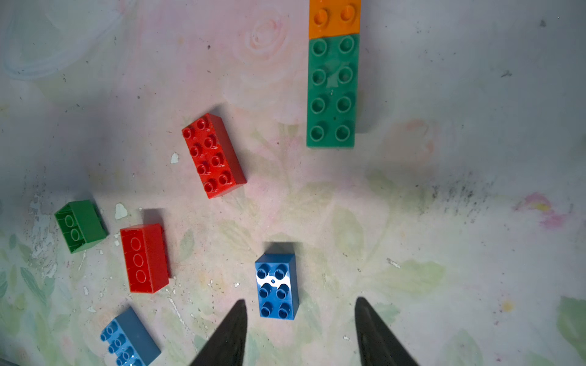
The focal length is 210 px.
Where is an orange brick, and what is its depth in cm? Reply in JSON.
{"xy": [334, 16], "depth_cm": 12.8}
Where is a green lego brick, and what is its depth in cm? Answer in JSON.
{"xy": [332, 78], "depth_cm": 13.1}
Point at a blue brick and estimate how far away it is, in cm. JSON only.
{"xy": [275, 266], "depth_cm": 17.7}
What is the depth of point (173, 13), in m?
0.203
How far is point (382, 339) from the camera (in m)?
0.069
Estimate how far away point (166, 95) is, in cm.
21.4
